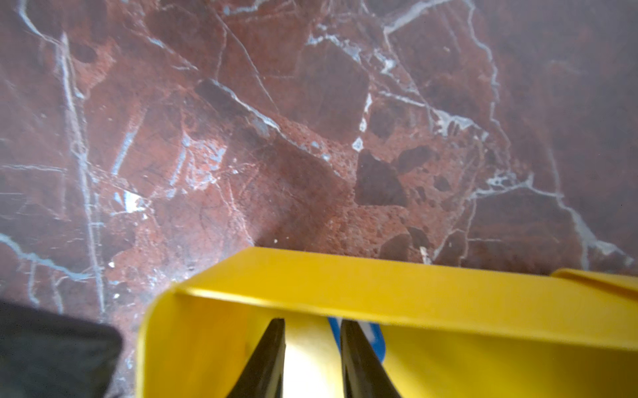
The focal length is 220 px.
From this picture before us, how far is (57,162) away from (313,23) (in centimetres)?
15.1

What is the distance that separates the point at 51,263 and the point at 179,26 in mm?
136

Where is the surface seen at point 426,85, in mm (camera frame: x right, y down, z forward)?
(57, -54, 112)

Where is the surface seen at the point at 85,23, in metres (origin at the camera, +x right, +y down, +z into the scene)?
(-0.120, -0.088, 0.119)

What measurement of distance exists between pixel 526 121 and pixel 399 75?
0.216 feet

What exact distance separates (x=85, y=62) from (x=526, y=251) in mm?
245

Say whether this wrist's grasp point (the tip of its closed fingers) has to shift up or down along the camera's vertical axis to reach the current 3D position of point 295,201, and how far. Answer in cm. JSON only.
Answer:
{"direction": "up", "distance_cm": 5.0}

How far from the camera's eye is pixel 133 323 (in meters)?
0.117

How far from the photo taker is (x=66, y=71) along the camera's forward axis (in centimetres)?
11.9

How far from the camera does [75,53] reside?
119mm

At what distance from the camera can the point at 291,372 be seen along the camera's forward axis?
11.3cm

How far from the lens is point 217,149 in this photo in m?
0.116

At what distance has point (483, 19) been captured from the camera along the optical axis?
111 mm

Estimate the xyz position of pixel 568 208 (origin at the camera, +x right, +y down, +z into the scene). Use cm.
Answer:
(12.6, 0.4, 10.9)

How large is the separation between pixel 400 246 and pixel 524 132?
3.17 inches

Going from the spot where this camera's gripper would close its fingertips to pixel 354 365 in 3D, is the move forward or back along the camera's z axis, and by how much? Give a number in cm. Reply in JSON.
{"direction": "back", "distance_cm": 2.5}

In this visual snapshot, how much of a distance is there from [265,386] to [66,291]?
0.428 feet

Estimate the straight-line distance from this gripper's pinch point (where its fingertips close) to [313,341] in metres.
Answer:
0.023

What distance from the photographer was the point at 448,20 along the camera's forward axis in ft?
0.367

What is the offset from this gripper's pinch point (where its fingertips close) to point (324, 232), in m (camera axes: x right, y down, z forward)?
(0.006, -0.035, 0.019)

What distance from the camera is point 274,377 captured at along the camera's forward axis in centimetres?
7.4

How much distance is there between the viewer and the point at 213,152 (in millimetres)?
116
